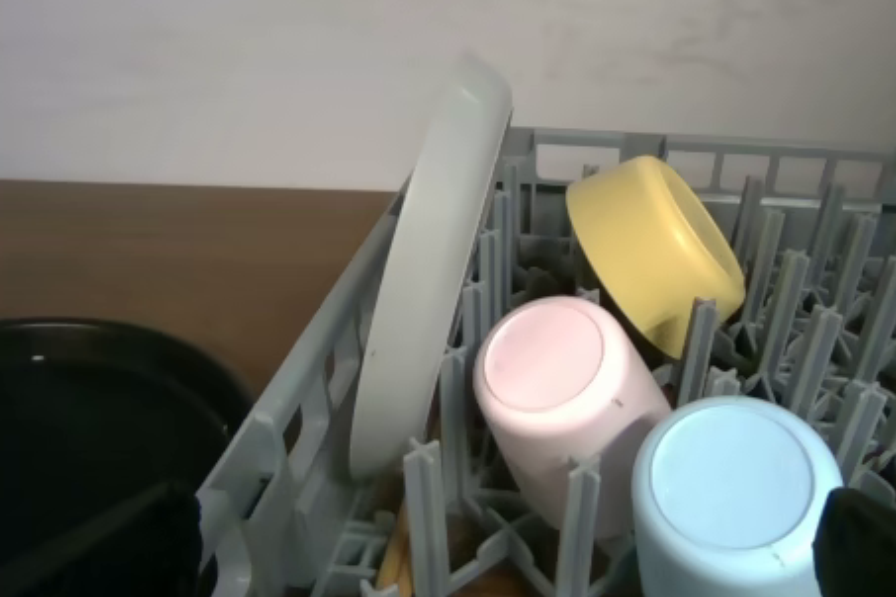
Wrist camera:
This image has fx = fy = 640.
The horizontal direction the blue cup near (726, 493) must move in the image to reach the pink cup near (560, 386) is left.
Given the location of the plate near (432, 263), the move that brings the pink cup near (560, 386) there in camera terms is 4.3 centimeters to the left, 4.2 centimeters up and 1.1 centimeters back.
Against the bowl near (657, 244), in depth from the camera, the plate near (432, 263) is closer.
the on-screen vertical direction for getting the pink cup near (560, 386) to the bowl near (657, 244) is up
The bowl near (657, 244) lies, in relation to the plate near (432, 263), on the right side of it in the image.
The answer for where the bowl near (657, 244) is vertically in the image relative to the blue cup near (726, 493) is up.
